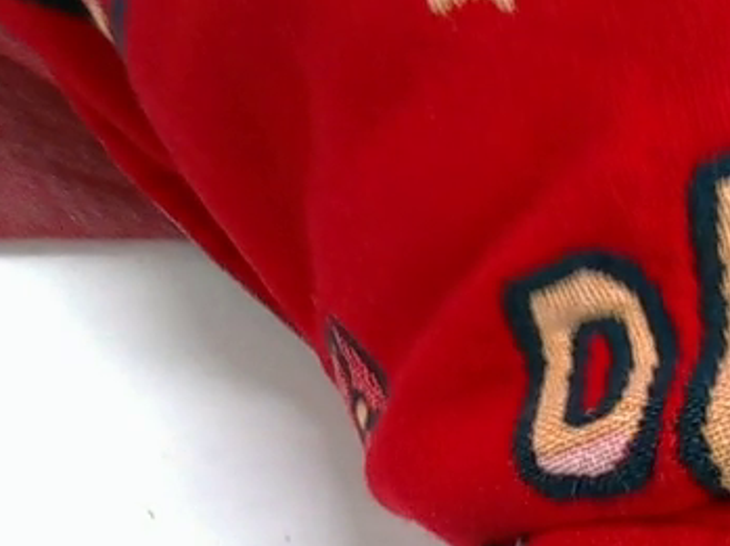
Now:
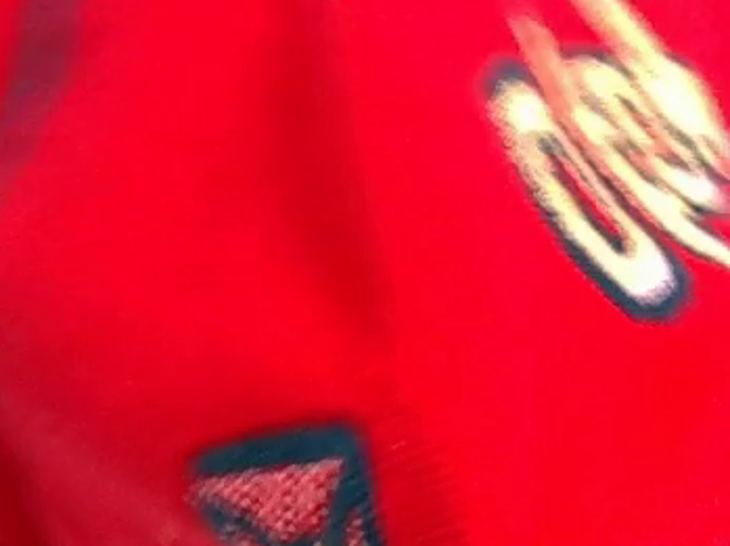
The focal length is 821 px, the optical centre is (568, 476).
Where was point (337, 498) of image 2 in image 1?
moved
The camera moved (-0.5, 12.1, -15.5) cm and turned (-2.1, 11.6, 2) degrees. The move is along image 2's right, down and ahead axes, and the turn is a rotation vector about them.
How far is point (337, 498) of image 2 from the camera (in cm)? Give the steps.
Same point in image 1: it moved, so can't triangulate
Depth: about 9.7 cm
